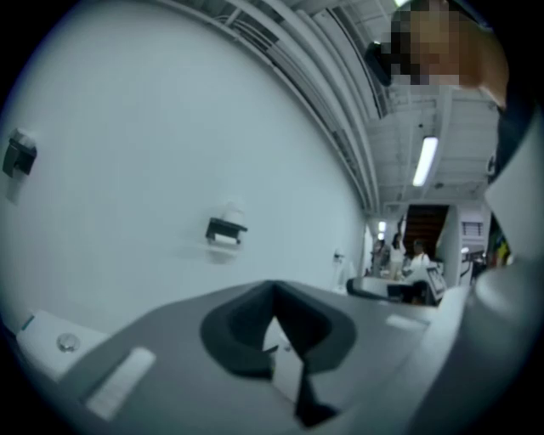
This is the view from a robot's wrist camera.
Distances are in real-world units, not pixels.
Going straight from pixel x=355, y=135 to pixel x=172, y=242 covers 226.1 cm.
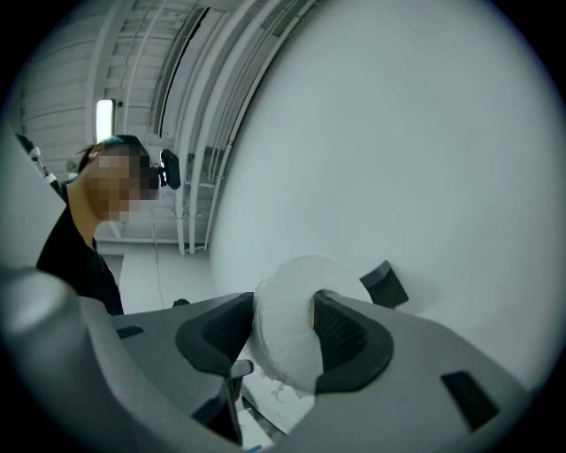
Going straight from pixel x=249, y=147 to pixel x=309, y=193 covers 76.3 cm.
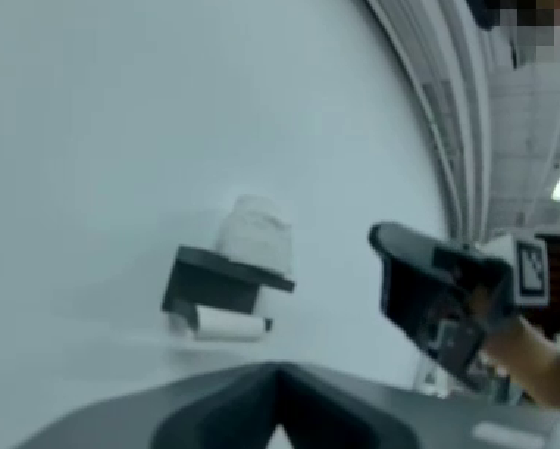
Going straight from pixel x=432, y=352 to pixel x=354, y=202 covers 56.3 cm.
